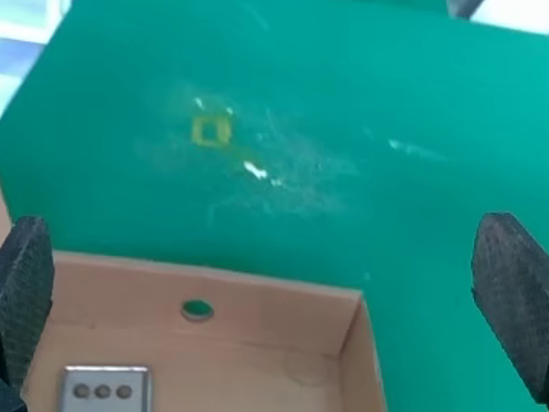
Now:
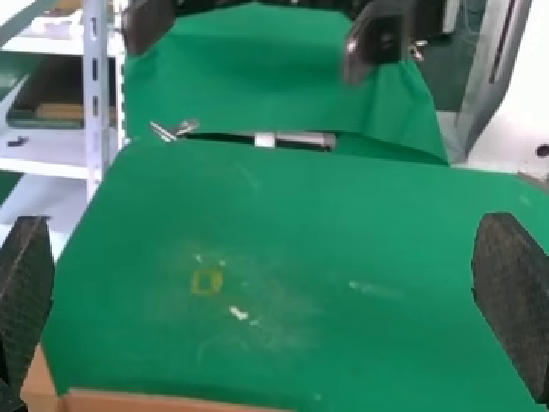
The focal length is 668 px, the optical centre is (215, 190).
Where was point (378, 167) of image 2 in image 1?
[408, 16]
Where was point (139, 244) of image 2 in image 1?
[123, 81]
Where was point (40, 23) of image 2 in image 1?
out of view
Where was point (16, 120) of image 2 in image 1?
out of view
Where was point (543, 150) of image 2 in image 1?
hidden
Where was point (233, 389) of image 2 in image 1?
[256, 263]
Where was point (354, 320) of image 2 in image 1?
[399, 186]
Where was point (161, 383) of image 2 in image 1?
[161, 252]
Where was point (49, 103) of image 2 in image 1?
out of view
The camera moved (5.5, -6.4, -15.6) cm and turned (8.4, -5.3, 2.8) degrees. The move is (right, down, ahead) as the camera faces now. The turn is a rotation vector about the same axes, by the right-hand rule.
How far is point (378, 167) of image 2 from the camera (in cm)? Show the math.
In image 1: (408, 16)
Lens distortion: small
With the camera's turn undone = (408, 16) rotated by (-8.4, 5.3, -2.8) degrees = (464, 103)
Shift in x = 464 - 378 = 86 px
Pixels from centre = 464 - 215 = 249 px
Depth = (focal length * move right - pixels from centre * move ahead) / shift = (668 * 5.5 - 249 * (-15.6)) / 86 = (3674 - (-3884.4)) / 86 = 7558.4 / 86 = 87.9 cm
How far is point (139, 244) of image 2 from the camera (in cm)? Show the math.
In image 1: (123, 81)
Lens distortion: small
With the camera's turn undone = (123, 81) rotated by (-8.4, 5.3, -2.8) degrees = (183, 183)
Shift in y = 183 - 244 = -61 px
Pixels from centre = 183 - 190 = -7 px
Depth = (focal length * move down - pixels from centre * move ahead) / shift = (668 * (-6.4) - (-7) * (-15.6)) / (-61) = (-4275.2 - 109.2) / (-61) = -4384.4 / (-61) = 71.9 cm
